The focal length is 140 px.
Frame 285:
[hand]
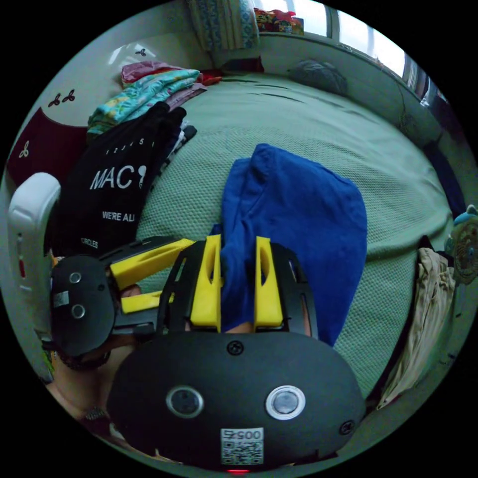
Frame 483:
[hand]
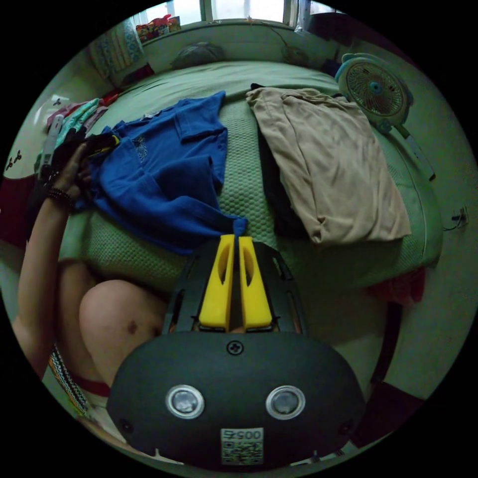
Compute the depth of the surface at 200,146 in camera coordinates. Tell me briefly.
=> It's about 22.6 cm away.
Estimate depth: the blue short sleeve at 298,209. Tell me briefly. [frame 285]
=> Depth: 20.8 cm.
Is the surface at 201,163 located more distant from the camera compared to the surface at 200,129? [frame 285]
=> No.
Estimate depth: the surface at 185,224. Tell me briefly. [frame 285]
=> I'd say 24.6 cm.
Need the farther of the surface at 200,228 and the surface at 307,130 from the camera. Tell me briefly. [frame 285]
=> The more distant is the surface at 307,130.
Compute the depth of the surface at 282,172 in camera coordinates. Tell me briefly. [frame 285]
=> That's 21.5 cm.
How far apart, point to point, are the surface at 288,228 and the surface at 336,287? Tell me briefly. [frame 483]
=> It comes to 15.9 cm.
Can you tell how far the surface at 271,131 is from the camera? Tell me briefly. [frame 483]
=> Roughly 18.7 cm.
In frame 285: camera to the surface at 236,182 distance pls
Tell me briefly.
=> The camera is 23.7 cm from the surface at 236,182.
